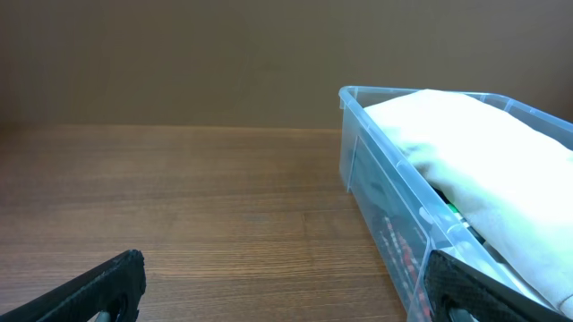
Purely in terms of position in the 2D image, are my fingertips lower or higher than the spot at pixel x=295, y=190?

lower

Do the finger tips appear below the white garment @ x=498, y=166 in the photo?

yep

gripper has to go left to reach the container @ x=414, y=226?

nope

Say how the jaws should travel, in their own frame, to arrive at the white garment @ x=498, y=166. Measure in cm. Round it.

19 cm to the right / 5 cm down / 16 cm forward

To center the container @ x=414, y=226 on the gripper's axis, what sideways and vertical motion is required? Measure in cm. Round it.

10 cm to the right / 7 cm down

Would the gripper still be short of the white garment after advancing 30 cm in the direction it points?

nope

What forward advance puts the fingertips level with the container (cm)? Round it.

about 11 cm

